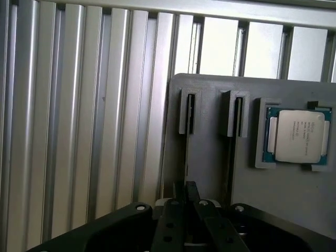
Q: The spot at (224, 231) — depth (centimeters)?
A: Roughly 7.9 cm.
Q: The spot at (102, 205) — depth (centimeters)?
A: Roughly 18.7 cm.
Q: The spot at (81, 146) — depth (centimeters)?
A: Roughly 18.4 cm.
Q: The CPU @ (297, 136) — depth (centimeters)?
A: Roughly 16.6 cm.
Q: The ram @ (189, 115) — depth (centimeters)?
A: Roughly 15.9 cm.
